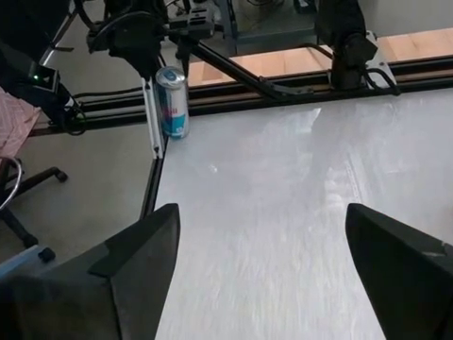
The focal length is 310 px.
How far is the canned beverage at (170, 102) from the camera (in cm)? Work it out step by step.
True size: about 4.9 cm
Endpoints: (159, 103), (187, 101)
Size in the image = sqrt((187 - 159)^2 + (103 - 101)^2) = 28 px
Distance = focal length * true size / size in the image = 310 * 4.9 / 28 = 54.2 cm
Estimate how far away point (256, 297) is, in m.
0.41
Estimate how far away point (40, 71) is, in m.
0.55
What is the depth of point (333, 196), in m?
0.48
